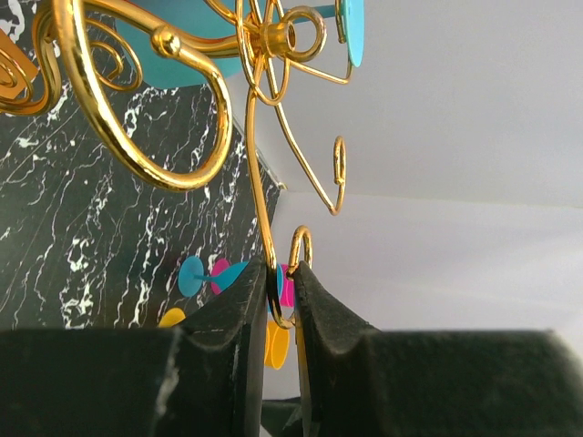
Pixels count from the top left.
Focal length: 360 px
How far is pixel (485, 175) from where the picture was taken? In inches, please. 31.4 inches
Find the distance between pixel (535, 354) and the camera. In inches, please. 1.2 inches
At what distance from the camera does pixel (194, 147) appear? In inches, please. 25.1 inches
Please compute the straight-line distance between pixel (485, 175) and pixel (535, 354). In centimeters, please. 88.6 centimeters
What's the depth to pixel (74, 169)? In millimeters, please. 422 millimeters
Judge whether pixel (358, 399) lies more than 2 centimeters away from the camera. yes
